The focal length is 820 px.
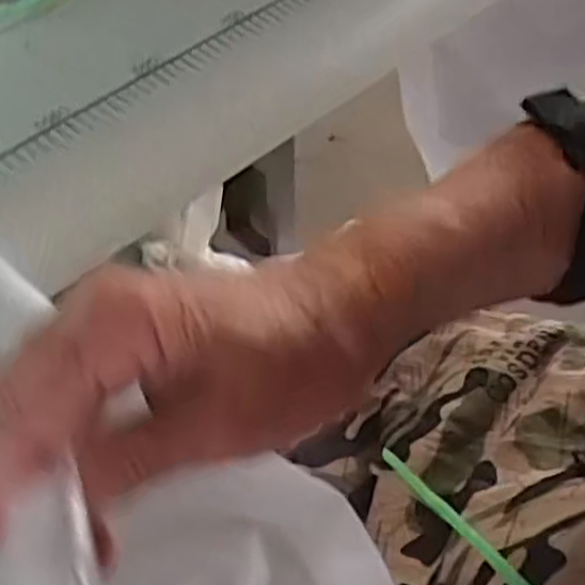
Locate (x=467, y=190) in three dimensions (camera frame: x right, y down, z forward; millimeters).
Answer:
(59, -34, 280)

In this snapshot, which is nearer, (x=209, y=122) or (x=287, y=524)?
(x=287, y=524)

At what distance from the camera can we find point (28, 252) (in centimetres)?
30.9

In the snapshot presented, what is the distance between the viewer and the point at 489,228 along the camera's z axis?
27.2cm

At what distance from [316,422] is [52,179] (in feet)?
0.508

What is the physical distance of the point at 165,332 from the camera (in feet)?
0.685

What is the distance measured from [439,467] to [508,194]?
0.602 feet

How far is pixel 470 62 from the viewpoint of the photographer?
63.5 centimetres

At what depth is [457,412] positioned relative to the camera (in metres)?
0.427

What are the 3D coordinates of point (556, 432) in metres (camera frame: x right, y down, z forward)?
(0.128, 0.068, 0.390)

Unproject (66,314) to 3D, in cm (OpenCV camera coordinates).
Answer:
(-5.8, 0.6, 21.1)

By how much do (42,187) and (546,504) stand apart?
235 mm

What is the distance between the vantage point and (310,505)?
327mm

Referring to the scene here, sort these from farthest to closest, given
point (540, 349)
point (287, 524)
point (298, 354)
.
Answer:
1. point (540, 349)
2. point (287, 524)
3. point (298, 354)

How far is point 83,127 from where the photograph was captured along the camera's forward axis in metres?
0.335

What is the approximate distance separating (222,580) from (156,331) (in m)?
0.152

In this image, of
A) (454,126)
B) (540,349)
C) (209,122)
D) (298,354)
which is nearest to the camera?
(298,354)

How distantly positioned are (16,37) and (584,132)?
0.239 meters

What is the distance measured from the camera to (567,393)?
400 millimetres

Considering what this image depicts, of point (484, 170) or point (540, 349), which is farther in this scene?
point (540, 349)

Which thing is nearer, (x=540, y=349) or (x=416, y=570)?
(x=416, y=570)

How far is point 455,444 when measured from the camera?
420 mm

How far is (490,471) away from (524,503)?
1.87 inches
